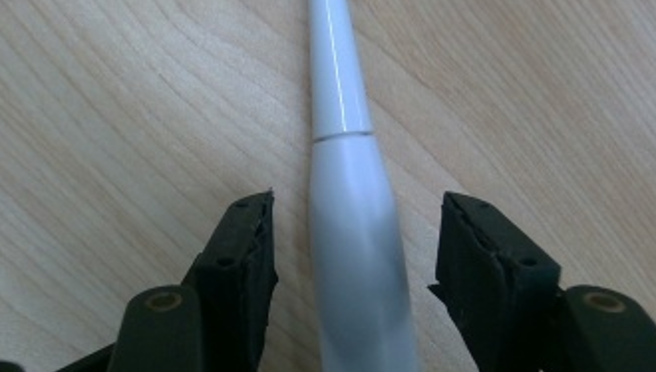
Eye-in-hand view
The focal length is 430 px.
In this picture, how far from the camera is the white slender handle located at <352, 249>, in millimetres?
93 mm
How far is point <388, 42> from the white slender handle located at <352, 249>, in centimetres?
6.7 cm
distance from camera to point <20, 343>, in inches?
4.4 in
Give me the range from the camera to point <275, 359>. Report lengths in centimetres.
12.2 cm
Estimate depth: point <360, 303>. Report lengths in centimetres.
9.3 cm
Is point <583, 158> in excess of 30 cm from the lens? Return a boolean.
false
